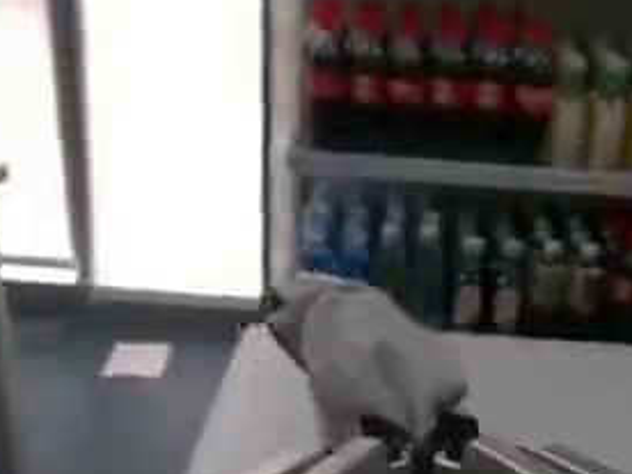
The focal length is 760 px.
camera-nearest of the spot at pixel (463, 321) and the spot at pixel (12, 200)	The spot at pixel (463, 321).
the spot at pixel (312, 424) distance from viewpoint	0.51 m.
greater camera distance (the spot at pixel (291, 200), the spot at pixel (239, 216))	The spot at pixel (239, 216).
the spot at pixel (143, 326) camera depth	2.13 m.
